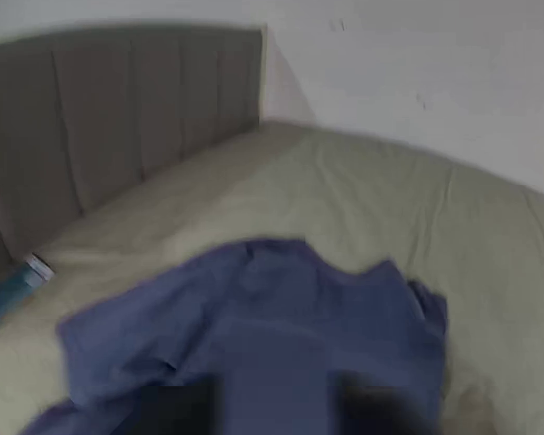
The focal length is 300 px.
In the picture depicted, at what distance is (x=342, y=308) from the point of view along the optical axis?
310 mm

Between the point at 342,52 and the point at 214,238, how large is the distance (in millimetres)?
855

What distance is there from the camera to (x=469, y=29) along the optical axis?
70.9 cm

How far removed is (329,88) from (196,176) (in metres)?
0.656

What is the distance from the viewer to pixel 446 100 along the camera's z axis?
863 mm

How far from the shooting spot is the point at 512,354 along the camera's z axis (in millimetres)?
260

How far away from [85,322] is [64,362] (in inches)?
2.21

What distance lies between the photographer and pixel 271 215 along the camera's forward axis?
1.631ft

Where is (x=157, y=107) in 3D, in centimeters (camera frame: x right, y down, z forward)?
(-24.4, -24.1, 59.0)

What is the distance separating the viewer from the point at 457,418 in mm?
202

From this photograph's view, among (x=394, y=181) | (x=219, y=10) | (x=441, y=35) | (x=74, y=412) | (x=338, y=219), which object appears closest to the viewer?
(x=74, y=412)

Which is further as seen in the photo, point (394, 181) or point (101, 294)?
point (394, 181)

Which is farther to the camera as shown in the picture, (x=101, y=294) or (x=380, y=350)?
(x=101, y=294)

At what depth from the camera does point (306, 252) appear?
15.88 inches

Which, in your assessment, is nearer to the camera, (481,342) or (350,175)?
(481,342)

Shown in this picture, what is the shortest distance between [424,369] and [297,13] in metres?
1.111

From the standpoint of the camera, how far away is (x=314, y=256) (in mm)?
398

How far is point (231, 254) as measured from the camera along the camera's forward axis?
0.374 m

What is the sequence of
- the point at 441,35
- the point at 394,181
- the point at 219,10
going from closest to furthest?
1. the point at 394,181
2. the point at 441,35
3. the point at 219,10

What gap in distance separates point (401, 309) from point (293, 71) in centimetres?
97.9

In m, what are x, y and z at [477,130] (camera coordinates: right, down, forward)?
(0.709, -0.325, 0.858)

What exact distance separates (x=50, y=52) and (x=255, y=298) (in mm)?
464

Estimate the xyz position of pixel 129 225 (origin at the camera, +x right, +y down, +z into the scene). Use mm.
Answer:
(-237, 8, 463)
